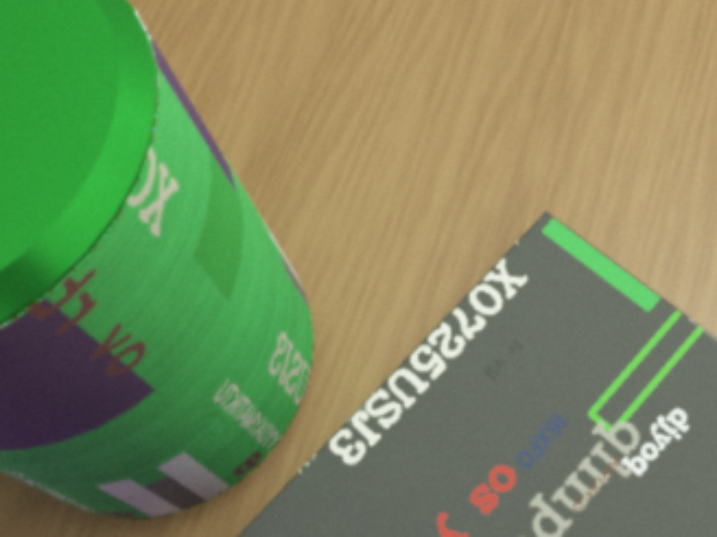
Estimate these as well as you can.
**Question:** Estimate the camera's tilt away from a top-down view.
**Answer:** 27 deg

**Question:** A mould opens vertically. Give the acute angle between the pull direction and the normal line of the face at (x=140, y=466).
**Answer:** 90 deg

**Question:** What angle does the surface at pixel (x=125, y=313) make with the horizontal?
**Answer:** 90 deg

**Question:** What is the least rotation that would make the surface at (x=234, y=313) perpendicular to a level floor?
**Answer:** 0 deg

